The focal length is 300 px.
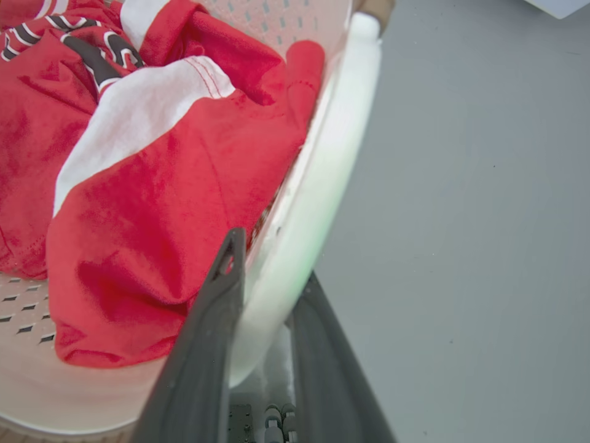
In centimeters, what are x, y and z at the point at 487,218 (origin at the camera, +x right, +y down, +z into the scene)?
(22.6, -0.4, 38.5)

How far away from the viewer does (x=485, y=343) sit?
0.385 metres

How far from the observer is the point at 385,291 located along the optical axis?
377mm

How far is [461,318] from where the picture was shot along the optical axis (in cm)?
38.3

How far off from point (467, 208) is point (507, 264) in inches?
3.26

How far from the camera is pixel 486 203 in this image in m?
0.385

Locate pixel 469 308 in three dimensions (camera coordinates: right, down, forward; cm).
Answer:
(20.6, 10.3, 38.4)

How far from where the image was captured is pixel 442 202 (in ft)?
1.251

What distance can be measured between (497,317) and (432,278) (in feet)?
0.297

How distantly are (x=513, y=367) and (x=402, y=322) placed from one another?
0.145m

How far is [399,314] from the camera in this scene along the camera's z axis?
14.87 inches

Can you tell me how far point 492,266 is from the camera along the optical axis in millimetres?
386

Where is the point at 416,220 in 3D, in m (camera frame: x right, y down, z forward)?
(0.143, -0.002, 0.380)

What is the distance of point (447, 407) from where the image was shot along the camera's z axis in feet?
1.244

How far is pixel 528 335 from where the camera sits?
38.8 centimetres

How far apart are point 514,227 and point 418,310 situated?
0.496 feet

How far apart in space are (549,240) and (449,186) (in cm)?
13.7

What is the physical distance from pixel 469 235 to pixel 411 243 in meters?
0.069
